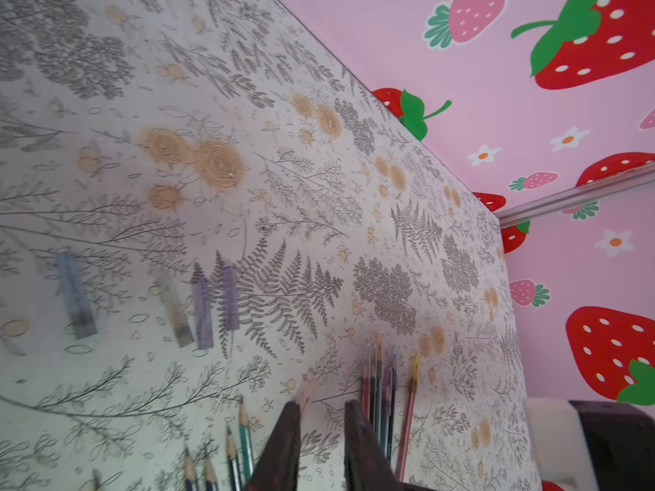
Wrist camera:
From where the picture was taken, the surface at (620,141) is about 55 centimetres away.
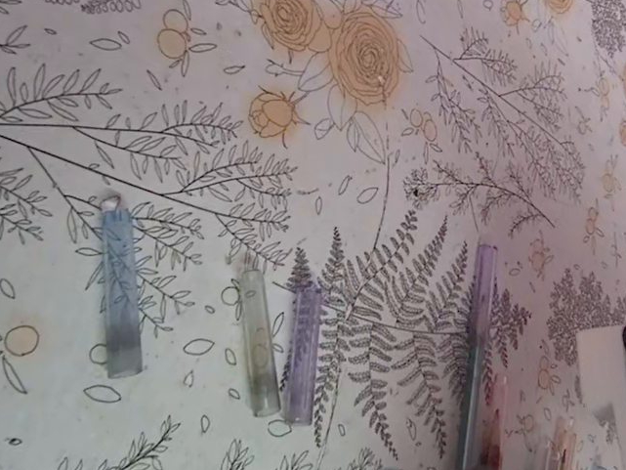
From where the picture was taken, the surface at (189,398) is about 24 centimetres away.
